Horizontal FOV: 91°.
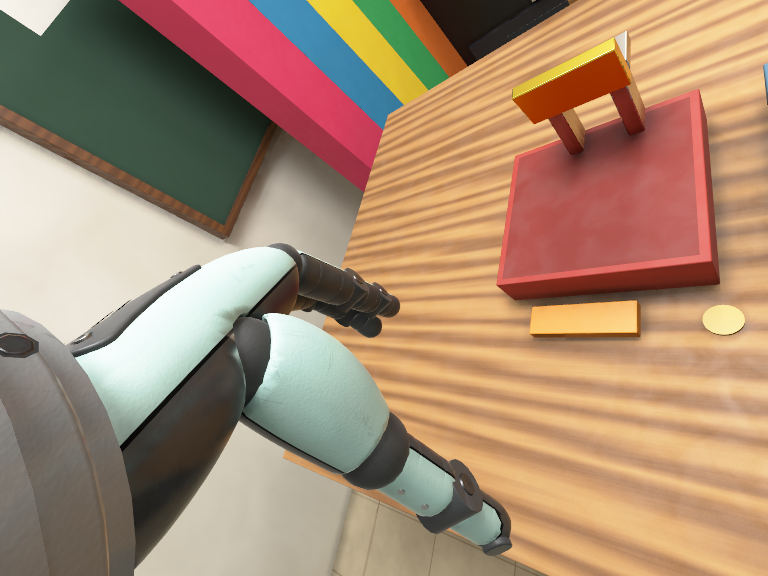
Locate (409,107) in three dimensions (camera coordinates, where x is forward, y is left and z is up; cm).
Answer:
(118.7, -8.0, 56.3)

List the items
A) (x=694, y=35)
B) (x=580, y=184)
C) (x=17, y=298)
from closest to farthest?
(x=580, y=184)
(x=694, y=35)
(x=17, y=298)

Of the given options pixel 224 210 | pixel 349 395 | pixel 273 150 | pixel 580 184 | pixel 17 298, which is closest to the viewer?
pixel 349 395

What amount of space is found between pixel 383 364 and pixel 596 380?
40.6 cm

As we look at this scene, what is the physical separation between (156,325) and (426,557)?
5.248ft

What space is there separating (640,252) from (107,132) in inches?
55.31

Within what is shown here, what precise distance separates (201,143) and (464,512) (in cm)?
152.0

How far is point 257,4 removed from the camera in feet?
3.554

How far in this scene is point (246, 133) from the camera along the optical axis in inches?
57.64

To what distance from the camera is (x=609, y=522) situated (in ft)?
1.411

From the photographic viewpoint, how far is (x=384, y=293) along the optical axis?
17.1 cm

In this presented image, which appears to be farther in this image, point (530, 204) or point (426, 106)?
point (426, 106)

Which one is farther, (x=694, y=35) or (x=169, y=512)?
(x=694, y=35)

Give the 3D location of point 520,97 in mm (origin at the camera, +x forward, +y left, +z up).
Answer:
(490, -176, 246)

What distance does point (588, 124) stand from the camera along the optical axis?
0.681 metres

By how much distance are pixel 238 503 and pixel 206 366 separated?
157.8cm

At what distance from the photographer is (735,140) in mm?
503

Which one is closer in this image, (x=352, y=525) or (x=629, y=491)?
(x=629, y=491)

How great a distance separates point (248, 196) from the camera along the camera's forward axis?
1.498 meters

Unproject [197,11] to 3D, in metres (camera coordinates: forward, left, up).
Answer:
(0.961, 0.471, 0.698)

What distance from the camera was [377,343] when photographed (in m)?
0.831

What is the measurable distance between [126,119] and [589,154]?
131.3cm

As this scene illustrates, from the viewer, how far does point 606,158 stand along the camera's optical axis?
1.821 ft
